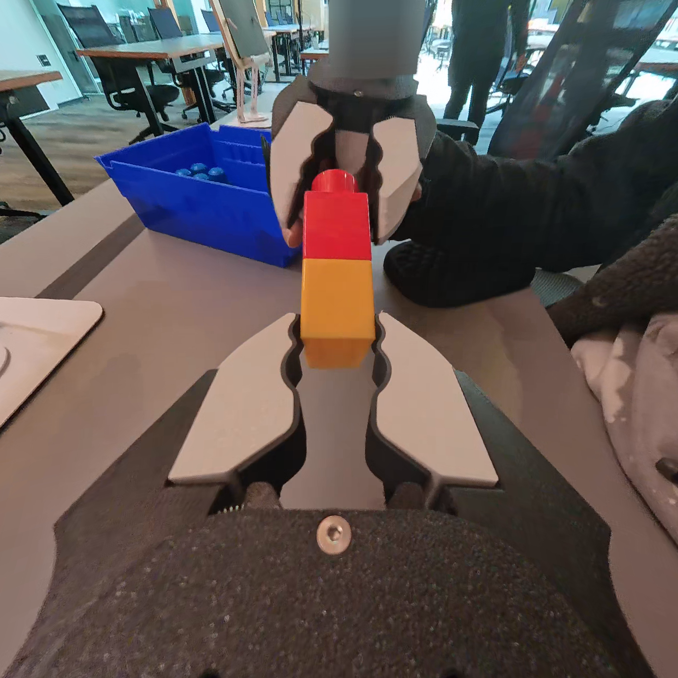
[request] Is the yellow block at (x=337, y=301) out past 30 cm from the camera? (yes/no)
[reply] No.
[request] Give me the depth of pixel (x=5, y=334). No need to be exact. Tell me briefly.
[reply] Maybe 30 cm.
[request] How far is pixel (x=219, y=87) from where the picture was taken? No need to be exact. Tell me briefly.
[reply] That's 427 cm.
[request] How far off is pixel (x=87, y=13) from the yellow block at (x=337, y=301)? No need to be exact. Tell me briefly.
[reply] I get 418 cm.
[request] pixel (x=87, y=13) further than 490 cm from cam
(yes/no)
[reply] No.
